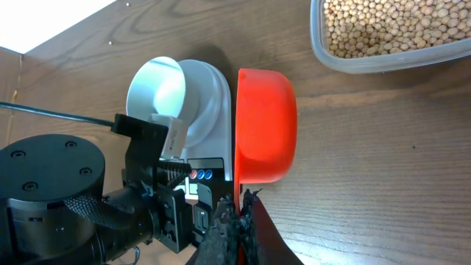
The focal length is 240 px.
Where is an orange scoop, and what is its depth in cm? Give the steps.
Location: (266, 107)
Endpoints: (236, 138), (296, 141)
Apparent size = √((296 - 236)² + (141 - 138)²) = 60 px
Real size ≈ 2.5 cm
Depth = focal length · real size / apparent size = 240 · 2.5 / 60 = 10.0 cm
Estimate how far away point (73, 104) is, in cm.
61.4
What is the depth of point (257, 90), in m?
0.10
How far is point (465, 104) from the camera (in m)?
0.24
